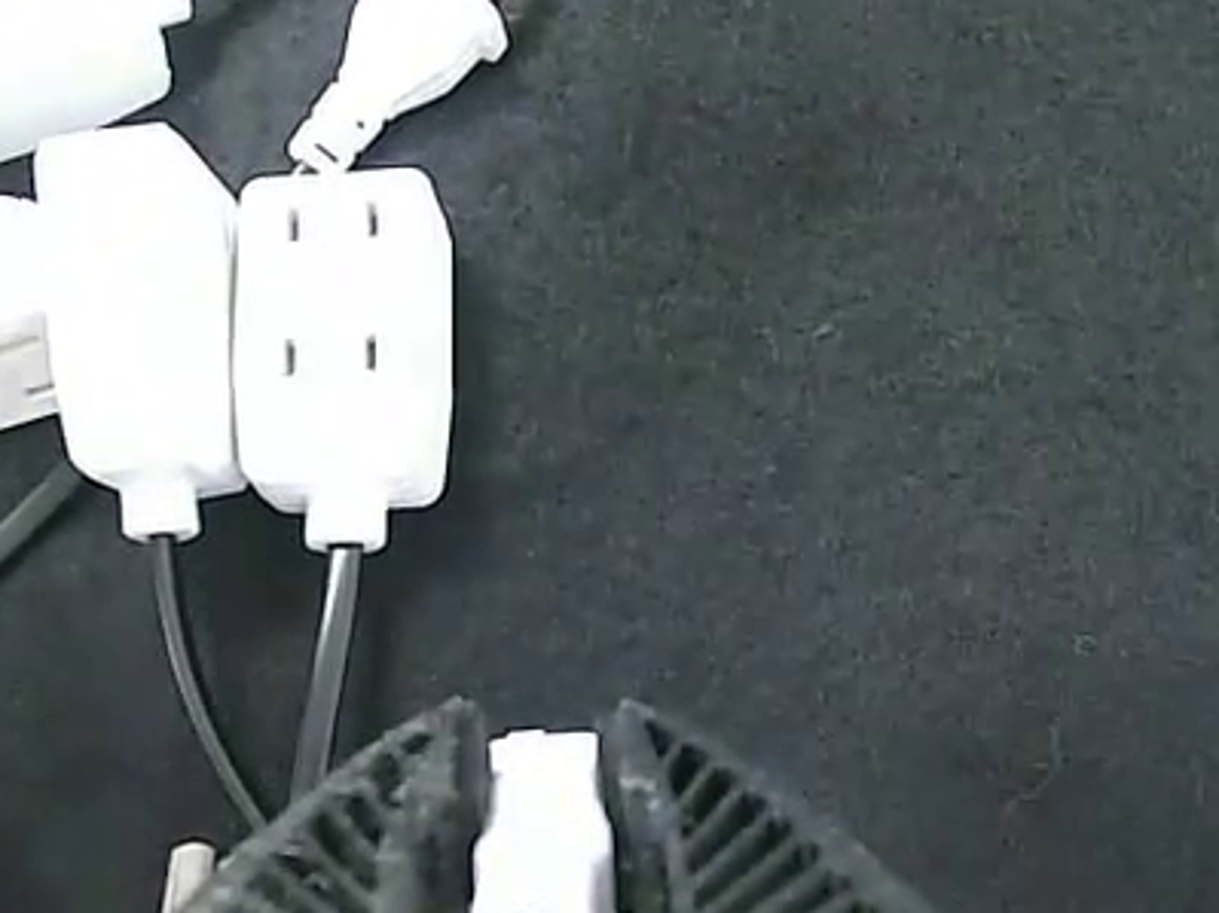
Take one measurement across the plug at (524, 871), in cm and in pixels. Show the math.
Real size ≈ 1.2 cm
Opposite edges: (475, 871), (612, 871)
Apparent size = 612 - 475 = 137 px
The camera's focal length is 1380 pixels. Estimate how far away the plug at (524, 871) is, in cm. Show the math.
Distance = focal length * real size / apparent size = 1380 * 1.2 / 137 = 12.1 cm
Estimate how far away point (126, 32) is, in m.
0.225
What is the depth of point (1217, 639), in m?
0.203
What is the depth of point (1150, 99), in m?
0.228
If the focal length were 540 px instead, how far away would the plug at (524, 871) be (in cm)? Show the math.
Distance = focal length * real size / apparent size = 540 * 1.2 / 137 = 4.7 cm
